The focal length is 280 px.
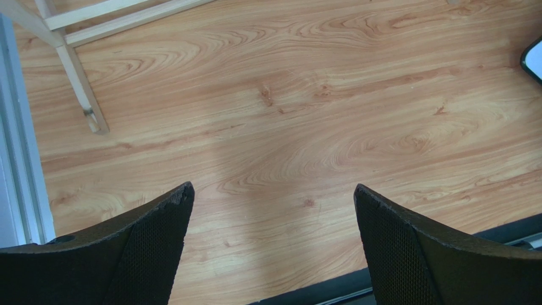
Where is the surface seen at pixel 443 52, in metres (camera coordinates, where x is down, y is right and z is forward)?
(-0.171, 0.281, 0.453)

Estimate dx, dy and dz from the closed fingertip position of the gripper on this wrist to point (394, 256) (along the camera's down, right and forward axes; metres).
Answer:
(0.018, 0.044, -0.051)

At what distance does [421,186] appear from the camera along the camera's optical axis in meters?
0.430

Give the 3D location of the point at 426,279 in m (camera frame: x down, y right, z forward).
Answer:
(0.036, 0.044, 0.078)

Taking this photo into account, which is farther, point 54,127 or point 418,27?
point 418,27

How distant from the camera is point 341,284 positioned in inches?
16.03

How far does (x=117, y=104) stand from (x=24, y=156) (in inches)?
5.58

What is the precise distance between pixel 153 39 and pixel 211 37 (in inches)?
3.30

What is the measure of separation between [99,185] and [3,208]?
5.25 inches

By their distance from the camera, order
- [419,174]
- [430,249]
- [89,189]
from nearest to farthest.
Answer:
[430,249] < [89,189] < [419,174]

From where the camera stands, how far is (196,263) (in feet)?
1.256

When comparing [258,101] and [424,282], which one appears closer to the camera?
[424,282]

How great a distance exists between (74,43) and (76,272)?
0.427m

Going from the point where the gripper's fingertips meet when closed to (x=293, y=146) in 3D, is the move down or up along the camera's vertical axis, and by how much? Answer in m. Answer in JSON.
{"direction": "up", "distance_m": 0.032}

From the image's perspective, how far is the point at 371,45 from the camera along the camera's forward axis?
17.29 inches

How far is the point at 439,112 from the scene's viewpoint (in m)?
0.444

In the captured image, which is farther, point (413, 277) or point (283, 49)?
point (283, 49)

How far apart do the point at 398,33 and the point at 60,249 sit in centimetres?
51.0

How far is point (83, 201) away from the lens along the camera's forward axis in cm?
37.2

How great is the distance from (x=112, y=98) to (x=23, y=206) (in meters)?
0.191

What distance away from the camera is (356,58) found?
0.434m

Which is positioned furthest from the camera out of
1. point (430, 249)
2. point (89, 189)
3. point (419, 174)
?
point (419, 174)

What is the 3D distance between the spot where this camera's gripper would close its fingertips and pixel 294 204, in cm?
26.3

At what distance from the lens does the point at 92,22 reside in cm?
37.5

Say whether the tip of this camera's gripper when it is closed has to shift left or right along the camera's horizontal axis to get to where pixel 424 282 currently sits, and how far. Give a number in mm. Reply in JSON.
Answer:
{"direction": "right", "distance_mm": 44}

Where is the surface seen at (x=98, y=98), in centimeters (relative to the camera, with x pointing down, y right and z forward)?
(-8.0, -24.9, 38.5)

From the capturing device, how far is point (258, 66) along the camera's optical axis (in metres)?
0.415
